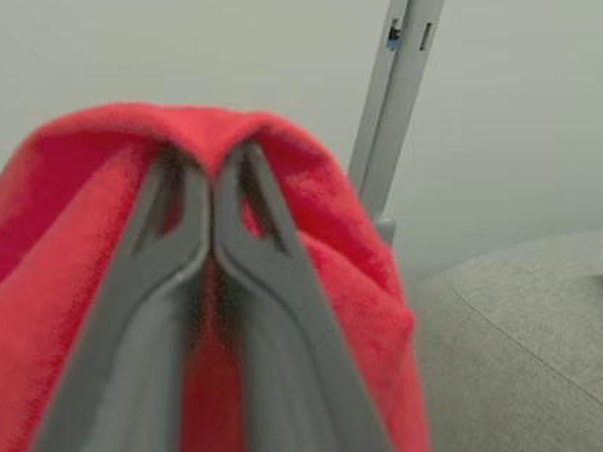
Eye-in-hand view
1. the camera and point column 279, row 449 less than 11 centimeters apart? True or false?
true
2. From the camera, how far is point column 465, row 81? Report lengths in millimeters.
911 millimeters
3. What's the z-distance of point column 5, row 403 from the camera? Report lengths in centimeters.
7.6 centimeters
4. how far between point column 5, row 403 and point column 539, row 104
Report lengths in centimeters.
102.3 centimeters
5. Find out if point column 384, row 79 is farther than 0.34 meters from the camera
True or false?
true
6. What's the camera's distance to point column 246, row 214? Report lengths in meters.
0.087 meters
